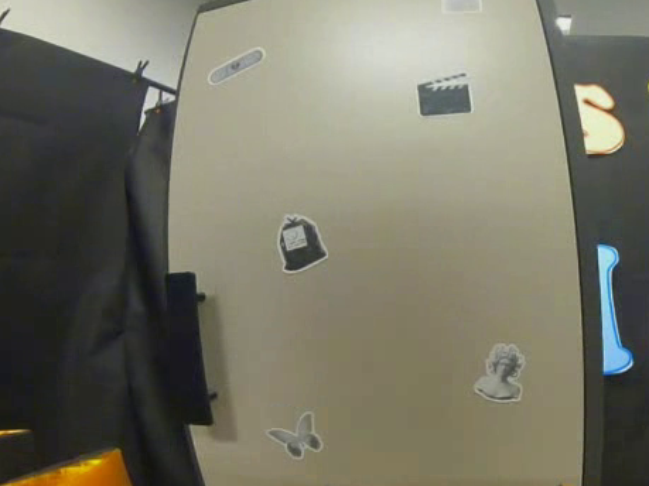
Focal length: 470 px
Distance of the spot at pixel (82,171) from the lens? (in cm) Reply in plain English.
From where the picture was taken, the spot at pixel (82,171) is about 98.6cm away.
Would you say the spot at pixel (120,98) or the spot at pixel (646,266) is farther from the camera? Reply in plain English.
Of the spot at pixel (120,98) and the spot at pixel (646,266), the camera is farther from the spot at pixel (120,98).
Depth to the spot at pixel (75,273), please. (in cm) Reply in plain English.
The depth of the spot at pixel (75,273) is 90.4cm.
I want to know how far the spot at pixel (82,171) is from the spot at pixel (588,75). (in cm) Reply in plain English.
The segment joining the spot at pixel (82,171) and the spot at pixel (588,75) has a length of 121.6cm.
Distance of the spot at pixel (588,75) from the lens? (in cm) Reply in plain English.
The distance between the lens and the spot at pixel (588,75) is 85.6cm.
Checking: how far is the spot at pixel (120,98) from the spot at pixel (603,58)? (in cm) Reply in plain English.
As the crow flies, the spot at pixel (120,98) to the spot at pixel (603,58) is 124.4cm.
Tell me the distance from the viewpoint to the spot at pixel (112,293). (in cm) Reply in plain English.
The spot at pixel (112,293) appears at a camera distance of 95.6cm.
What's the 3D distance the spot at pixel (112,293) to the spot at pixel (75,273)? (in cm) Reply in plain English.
The actual distance between the spot at pixel (112,293) and the spot at pixel (75,273) is close to 10.4cm.
